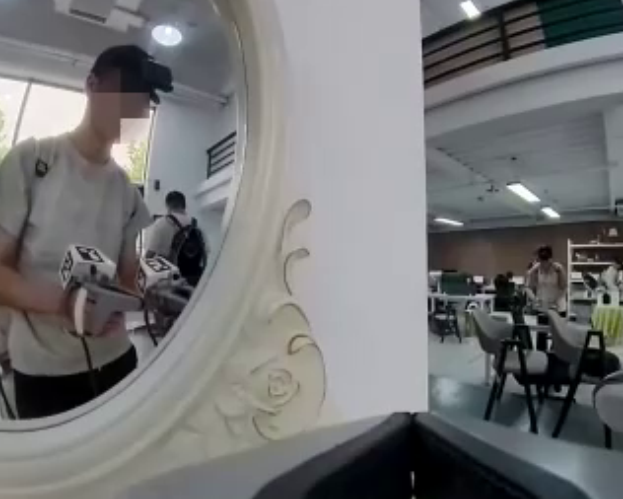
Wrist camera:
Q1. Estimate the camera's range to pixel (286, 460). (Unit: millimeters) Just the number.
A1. 68

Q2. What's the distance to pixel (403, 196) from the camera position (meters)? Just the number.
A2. 0.577

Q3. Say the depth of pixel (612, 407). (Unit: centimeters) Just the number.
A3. 8.6

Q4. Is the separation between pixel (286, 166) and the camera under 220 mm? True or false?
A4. False

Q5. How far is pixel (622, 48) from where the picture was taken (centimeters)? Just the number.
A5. 112.8

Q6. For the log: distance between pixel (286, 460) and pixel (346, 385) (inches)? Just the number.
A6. 15.5

